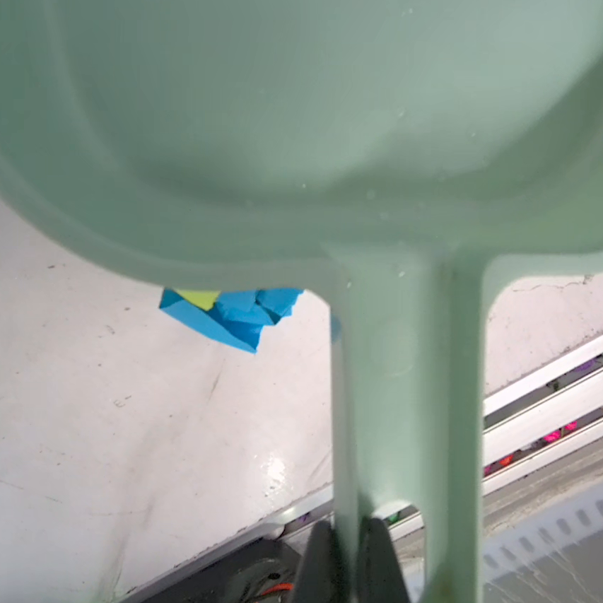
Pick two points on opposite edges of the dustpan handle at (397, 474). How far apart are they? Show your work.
Actual span ≈ 2.6 cm
Edge pixels: (333, 474), (478, 476)
Span in pixels = √((478 - 333)² + (476 - 474)²) = 145 px
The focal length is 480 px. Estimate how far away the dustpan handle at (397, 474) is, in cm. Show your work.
Depth = focal length · actual span / span in pixels = 480 · 2.6 / 145 = 8.6 cm
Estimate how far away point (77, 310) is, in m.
0.15
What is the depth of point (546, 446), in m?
0.23
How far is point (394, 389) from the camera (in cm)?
8.6
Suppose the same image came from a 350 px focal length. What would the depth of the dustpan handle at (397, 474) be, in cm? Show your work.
Depth = focal length · actual span / span in pixels = 350 · 2.6 / 145 = 6.3 cm
